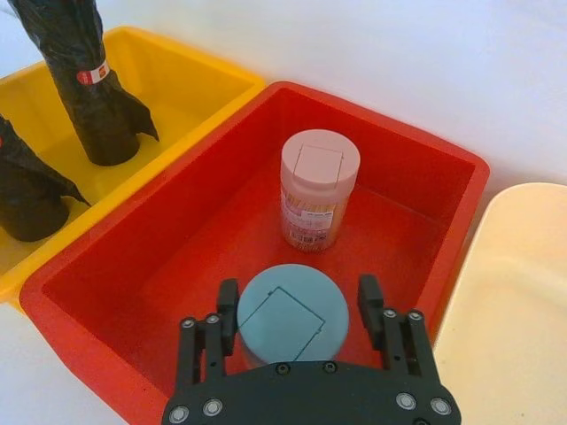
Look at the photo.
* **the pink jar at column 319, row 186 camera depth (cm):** 20.6
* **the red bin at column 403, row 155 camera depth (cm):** 26.4
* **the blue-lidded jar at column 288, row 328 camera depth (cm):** 15.3
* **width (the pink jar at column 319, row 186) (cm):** 4.7
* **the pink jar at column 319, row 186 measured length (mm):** 87
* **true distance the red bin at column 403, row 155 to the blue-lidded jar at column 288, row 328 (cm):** 17.1
